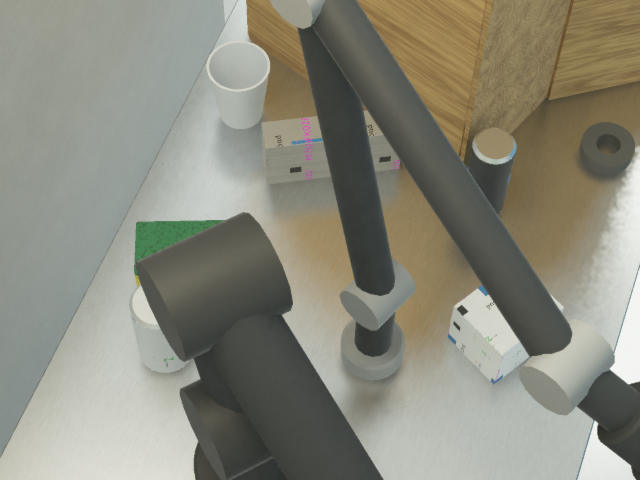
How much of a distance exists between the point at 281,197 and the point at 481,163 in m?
0.273

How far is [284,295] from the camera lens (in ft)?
4.437

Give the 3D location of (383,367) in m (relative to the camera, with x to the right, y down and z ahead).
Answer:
(0.075, 0.150, 1.665)

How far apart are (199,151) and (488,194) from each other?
0.385m

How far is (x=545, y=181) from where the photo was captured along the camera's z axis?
6.036ft

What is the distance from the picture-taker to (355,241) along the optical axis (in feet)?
4.856

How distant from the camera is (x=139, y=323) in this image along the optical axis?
5.231 feet

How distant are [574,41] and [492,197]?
230 millimetres

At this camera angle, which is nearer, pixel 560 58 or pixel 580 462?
pixel 580 462

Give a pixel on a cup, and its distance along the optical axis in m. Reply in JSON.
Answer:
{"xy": [239, 74], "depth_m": 1.869}

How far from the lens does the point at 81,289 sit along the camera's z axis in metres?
2.070

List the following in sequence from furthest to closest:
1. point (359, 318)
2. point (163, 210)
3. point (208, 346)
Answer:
point (163, 210) > point (359, 318) > point (208, 346)

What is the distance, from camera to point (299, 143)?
69.45 inches

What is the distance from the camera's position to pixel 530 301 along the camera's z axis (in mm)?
1226

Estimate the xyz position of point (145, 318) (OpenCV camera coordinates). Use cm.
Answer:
(-19.6, 8.8, 159.4)

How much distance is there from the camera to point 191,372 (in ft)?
5.560

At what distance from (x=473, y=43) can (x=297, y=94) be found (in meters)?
0.375
